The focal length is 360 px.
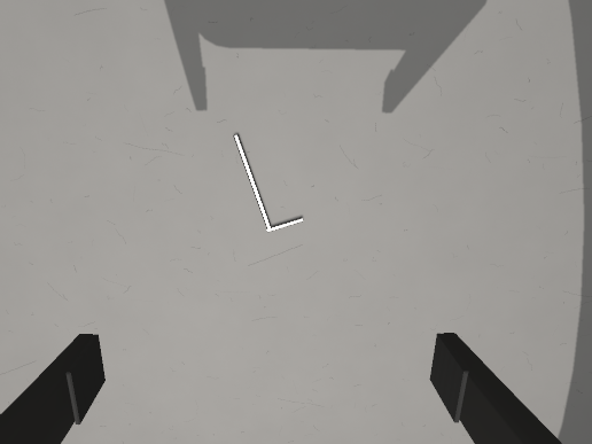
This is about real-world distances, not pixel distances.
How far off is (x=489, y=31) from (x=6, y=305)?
41.0 centimetres

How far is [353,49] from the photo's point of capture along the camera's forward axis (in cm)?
23.2

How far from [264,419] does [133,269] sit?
18.3cm

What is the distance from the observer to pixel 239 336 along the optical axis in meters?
0.304

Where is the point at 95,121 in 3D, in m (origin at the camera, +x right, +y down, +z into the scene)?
(-0.139, -0.070, 0.237)

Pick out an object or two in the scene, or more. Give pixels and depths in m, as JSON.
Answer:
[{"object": "hex key", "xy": [257, 192], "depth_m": 0.258}]

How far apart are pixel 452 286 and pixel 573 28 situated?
0.193 m

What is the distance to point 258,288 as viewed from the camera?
28.9 cm

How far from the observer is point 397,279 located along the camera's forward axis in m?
0.293

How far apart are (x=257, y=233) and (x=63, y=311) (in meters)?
0.174

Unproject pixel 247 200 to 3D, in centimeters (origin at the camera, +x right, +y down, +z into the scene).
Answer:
(-3.6, -1.6, 26.3)

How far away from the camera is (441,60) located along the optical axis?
0.780ft

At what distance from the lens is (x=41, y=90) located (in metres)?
0.228

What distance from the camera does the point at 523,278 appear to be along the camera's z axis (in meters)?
0.299

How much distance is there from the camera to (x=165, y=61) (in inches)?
8.93
